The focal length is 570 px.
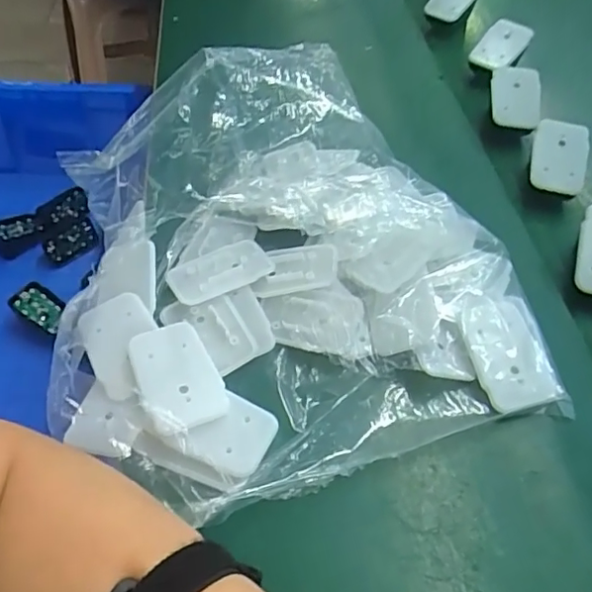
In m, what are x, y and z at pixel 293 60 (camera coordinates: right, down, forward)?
(-0.002, -0.180, 0.437)

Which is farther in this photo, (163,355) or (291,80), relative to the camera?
(291,80)

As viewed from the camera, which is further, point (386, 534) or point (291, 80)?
point (291, 80)

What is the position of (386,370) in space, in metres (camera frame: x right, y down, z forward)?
(0.054, 0.044, 0.338)

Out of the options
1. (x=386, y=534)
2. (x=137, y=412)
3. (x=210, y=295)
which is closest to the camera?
(x=386, y=534)

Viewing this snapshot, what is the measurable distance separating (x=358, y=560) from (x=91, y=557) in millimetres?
127

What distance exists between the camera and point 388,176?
43.2 centimetres

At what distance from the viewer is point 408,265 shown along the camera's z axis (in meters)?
0.370

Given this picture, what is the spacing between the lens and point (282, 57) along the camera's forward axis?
43.2 cm

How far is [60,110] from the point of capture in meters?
0.740

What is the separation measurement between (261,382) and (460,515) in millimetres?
132

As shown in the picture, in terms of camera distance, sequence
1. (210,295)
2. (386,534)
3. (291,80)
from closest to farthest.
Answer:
(386,534)
(210,295)
(291,80)

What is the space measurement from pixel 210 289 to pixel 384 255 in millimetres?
117

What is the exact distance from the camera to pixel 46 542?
22.8cm

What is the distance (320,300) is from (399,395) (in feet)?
0.257

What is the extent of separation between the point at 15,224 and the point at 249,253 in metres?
0.466

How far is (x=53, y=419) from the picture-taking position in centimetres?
32.3

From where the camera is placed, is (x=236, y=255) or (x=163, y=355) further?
(x=236, y=255)

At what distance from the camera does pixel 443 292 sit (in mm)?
351

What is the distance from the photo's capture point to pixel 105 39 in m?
1.438

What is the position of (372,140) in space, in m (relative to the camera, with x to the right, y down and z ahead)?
(0.058, -0.118, 0.433)

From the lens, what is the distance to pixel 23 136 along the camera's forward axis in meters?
0.768
